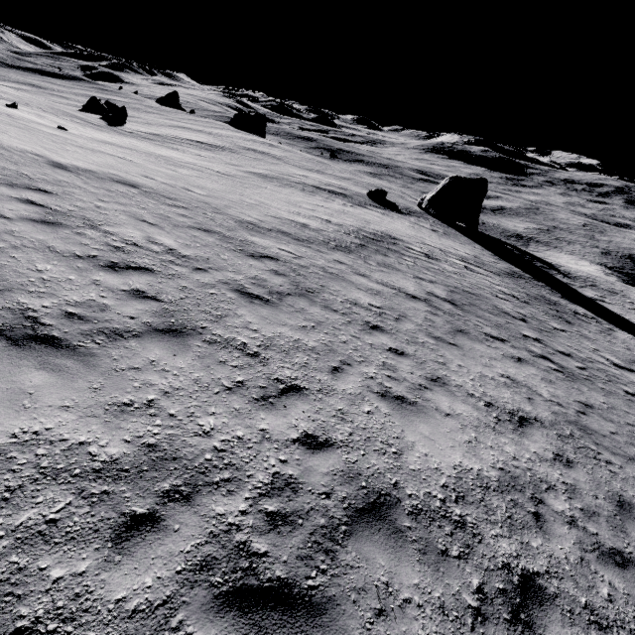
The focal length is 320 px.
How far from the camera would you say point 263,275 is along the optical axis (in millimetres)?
8977

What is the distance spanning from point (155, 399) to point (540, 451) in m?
7.62

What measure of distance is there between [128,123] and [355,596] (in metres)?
55.4

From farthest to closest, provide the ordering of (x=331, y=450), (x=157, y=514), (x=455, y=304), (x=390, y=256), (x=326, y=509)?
(x=390, y=256), (x=455, y=304), (x=331, y=450), (x=326, y=509), (x=157, y=514)

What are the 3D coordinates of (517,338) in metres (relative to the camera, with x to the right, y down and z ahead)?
(7.98, 0.85, 12.67)

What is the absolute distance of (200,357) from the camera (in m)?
5.23

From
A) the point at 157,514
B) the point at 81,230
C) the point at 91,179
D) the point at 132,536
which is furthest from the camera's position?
the point at 91,179

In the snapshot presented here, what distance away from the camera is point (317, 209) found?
869 inches

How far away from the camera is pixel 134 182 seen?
40.4 feet

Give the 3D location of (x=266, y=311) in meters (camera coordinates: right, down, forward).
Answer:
(-1.18, -0.15, 7.36)

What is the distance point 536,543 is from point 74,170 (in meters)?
15.5

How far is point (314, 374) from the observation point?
239 inches

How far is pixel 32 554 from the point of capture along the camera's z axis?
8.38ft

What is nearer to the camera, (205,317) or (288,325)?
(205,317)

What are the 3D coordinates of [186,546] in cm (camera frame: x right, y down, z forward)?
(-126, 219, 304)

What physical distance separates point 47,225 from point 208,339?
4472 millimetres

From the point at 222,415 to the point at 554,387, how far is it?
34.3 feet

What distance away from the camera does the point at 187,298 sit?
646 cm

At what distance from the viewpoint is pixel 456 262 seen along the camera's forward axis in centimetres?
2212

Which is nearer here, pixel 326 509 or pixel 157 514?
pixel 157 514

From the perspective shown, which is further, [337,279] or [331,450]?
[337,279]

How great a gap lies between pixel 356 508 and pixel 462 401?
4348mm

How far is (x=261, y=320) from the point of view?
22.6 feet
